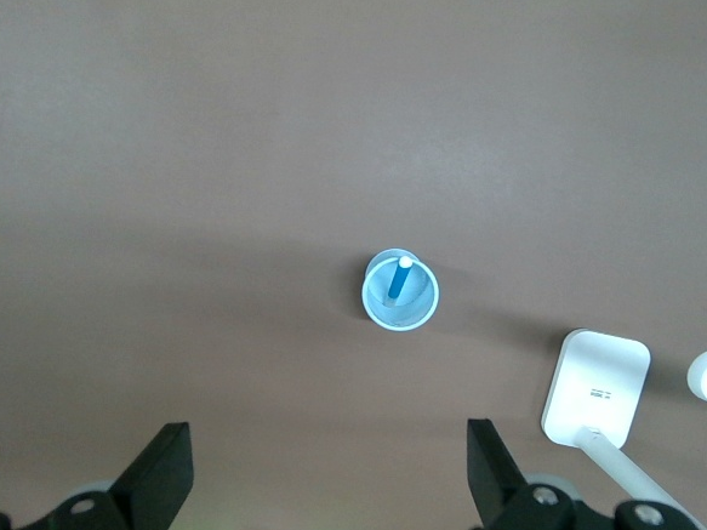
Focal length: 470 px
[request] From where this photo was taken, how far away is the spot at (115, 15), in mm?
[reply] 608mm.
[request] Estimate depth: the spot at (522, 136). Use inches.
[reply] 24.1in.
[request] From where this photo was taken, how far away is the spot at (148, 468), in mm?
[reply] 122mm.
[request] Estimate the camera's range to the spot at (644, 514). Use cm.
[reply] 9.5cm.
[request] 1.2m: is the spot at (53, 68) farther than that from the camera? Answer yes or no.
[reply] No.
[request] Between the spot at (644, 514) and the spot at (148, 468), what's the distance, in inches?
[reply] 4.6in.
